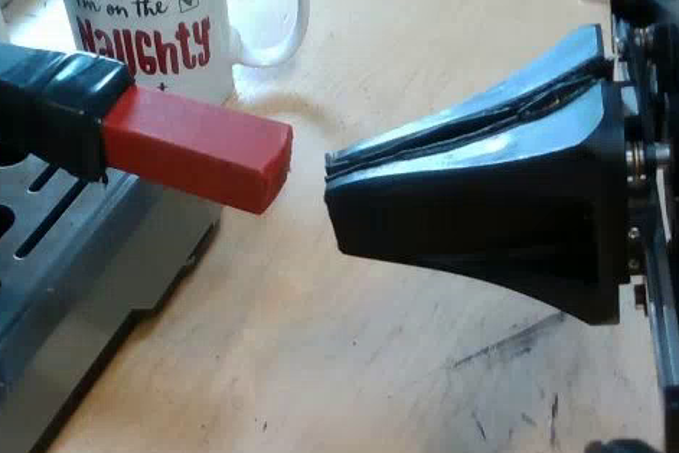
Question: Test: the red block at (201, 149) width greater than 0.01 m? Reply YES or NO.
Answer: YES

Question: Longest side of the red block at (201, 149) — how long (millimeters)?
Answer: ~48 mm

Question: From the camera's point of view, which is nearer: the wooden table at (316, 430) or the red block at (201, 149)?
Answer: the red block

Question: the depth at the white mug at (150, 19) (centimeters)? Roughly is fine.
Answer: ~42 cm

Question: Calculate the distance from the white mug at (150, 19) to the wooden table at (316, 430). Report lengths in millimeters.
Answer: ~215 mm

